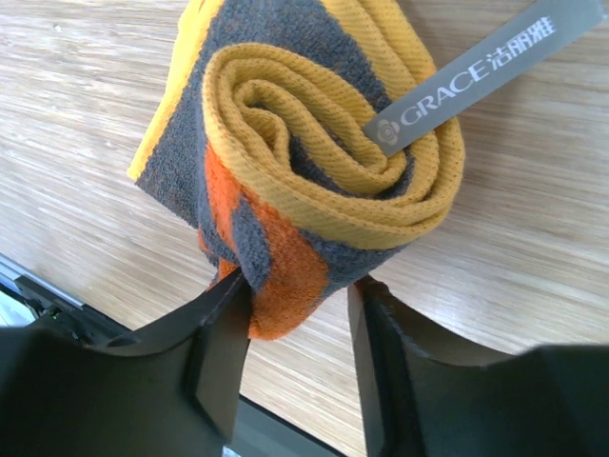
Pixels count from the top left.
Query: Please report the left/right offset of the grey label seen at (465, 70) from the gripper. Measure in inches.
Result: Right: 1.7 in.
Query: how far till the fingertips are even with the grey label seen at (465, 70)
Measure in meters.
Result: 0.006 m.
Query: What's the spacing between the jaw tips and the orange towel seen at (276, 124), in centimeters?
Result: 6.9 cm.
